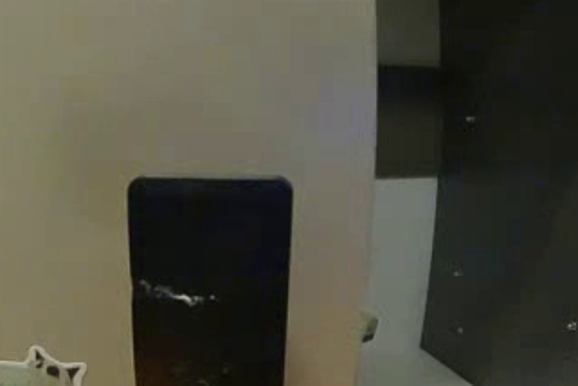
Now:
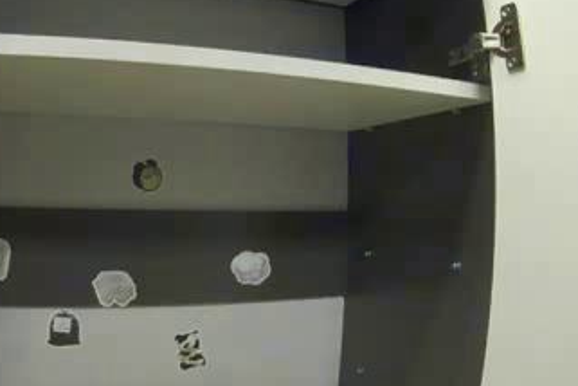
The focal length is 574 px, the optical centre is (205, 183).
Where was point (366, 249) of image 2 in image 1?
[467, 114]
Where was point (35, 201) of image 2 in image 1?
hidden
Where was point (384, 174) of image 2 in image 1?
[493, 19]
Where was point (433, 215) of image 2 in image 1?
[565, 64]
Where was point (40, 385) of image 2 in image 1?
hidden
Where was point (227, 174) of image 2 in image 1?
hidden
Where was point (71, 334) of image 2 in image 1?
hidden
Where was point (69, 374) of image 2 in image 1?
hidden
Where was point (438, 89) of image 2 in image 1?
out of view
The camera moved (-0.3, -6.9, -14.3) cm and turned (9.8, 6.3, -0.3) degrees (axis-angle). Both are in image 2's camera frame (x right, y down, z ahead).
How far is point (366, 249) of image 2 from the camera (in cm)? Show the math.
In image 1: (467, 114)
Lens distortion: too large to triangulate
Depth by eye ≈ 64.9 cm
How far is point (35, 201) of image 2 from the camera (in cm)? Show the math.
In image 1: hidden, so can't triangulate
Depth by eye ≈ 60.0 cm
